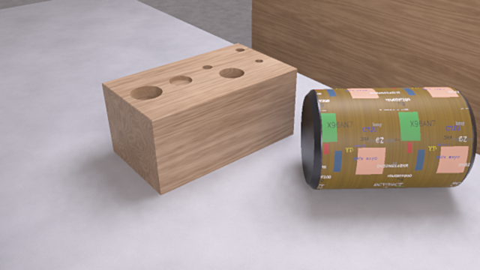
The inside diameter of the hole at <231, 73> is 2 cm.
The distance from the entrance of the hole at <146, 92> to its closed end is 1 cm.
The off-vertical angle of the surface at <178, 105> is 90°.
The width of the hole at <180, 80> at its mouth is 2 cm.
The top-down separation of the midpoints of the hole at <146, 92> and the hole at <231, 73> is 7 cm.
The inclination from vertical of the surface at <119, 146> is 0°.
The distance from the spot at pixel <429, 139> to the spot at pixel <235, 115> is 14 cm.
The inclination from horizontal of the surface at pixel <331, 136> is 54°.
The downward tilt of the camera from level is 31°.
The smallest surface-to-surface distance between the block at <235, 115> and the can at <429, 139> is 3 cm.
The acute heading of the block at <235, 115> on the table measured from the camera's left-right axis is 39°.
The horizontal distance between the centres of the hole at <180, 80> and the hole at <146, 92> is 3 cm.
